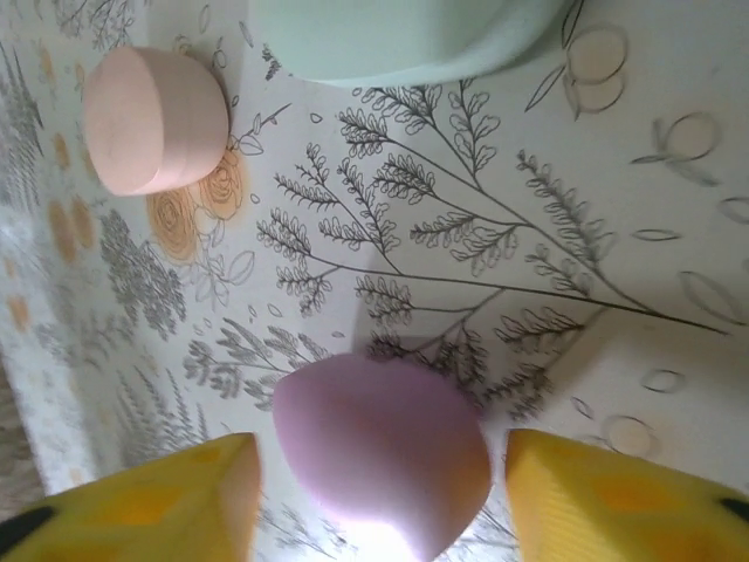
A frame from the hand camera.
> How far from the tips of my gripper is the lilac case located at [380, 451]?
~0.6 cm
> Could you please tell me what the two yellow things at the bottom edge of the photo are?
The gripper's fingers
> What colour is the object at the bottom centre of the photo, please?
It is a light purple, or lilac, colour.
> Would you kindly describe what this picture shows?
Two yellow gripper fingers are on either side of a lilac object on a white surface printed with leafy branches and orange flowers, with a pale pink object and a mint green object further up.
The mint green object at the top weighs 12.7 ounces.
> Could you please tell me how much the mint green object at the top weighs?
12.7 ounces
